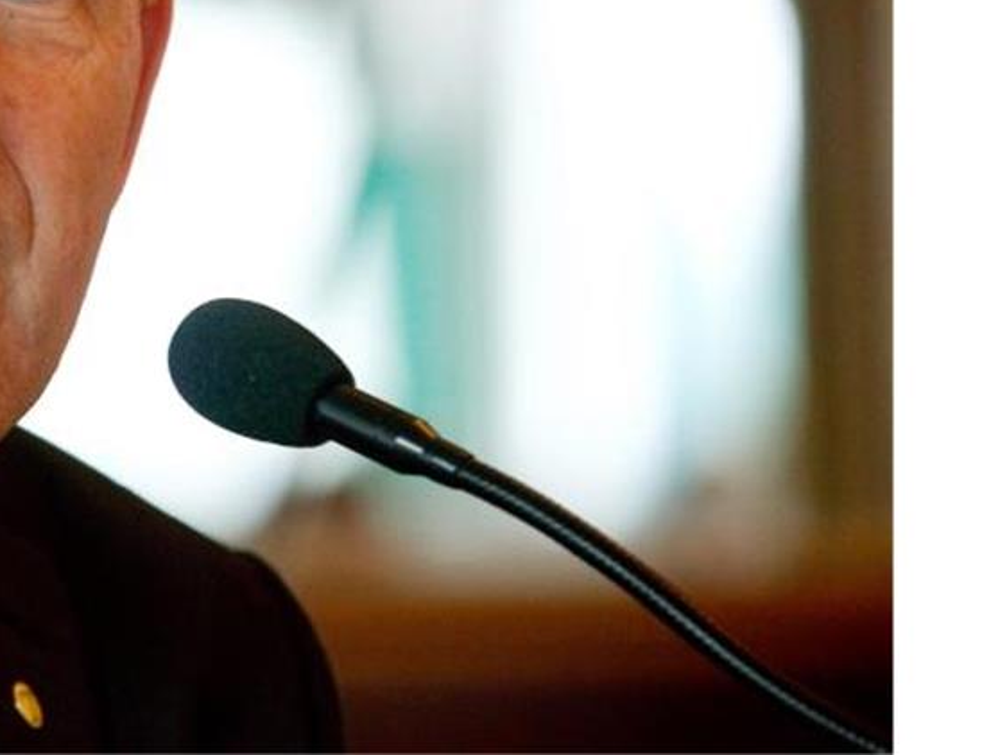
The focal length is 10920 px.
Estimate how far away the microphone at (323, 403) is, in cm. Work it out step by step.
Edge pixels: (169, 380), (890, 750)
Actual size across the line of sight ≈ 17.7 cm
Apparent size = √((890 - 169)² + (750 - 380)²) = 810 px
Depth = focal length × actual size / apparent size = 10920 × 17.7 / 810 = 238.6 cm
